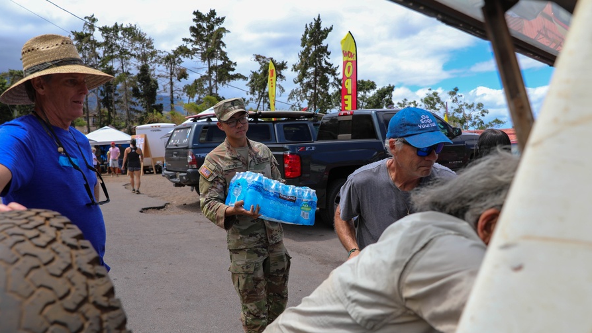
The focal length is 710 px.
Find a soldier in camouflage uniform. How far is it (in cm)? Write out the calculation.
Pixel: (243, 223)
Opposite edges: (225, 100), (263, 330)
Span in the image = √((263 - 225)² + (330 - 100)²) = 233 px
Physical span ≈ 125.8 cm
Depth = focal length · physical span / span in the image = 710 · 125.8 / 233 = 383.3 cm
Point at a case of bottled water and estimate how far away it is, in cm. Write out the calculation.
Pixel: (273, 198)
Opposite edges: (229, 184), (316, 212)
Span in the image = √((316 - 229)² + (212 - 184)²) = 91 px
Physical span ≈ 47.5 cm
Depth = focal length · physical span / span in the image = 710 · 47.5 / 91 = 370.6 cm
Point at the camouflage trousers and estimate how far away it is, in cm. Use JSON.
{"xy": [259, 285], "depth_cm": 373.2}
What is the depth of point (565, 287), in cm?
152.4
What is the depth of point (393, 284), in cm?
197.2
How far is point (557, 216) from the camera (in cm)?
153.2
